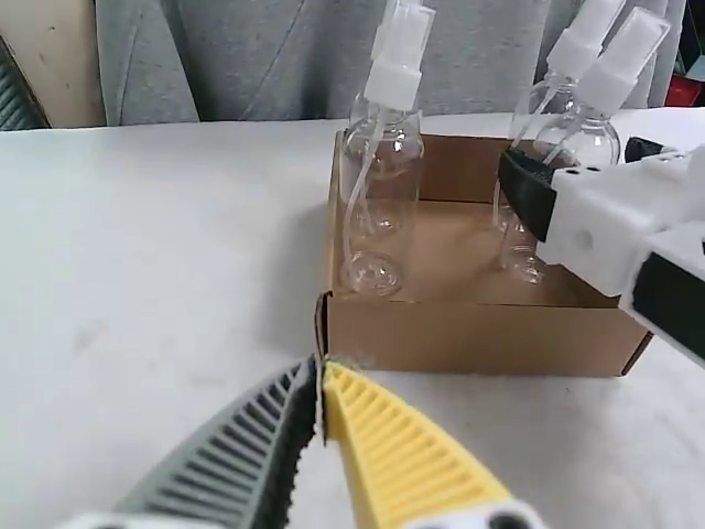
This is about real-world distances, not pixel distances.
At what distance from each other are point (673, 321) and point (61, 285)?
34.6 centimetres

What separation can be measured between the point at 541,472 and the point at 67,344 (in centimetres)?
27.2

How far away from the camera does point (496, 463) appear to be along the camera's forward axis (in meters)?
0.242

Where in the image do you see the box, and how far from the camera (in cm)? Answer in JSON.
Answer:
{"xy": [474, 332], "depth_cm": 25.8}

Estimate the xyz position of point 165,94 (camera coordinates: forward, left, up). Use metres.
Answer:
(0.507, 0.192, 0.174)

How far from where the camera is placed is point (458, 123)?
0.522 m

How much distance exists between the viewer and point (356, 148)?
0.269 metres

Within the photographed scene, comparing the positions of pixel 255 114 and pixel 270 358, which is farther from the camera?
pixel 255 114

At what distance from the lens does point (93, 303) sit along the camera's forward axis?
32.2 cm

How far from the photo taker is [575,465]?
0.792 feet

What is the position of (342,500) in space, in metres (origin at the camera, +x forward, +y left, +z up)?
(0.228, 0.006, -0.108)

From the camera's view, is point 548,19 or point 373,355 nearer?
point 373,355

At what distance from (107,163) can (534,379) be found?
1.314 ft

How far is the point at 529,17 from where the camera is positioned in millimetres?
475

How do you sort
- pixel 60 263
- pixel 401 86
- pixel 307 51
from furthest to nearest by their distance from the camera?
pixel 307 51, pixel 60 263, pixel 401 86

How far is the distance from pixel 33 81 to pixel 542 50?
0.909 m

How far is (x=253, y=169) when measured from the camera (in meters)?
0.454

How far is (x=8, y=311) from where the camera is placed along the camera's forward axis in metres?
0.318
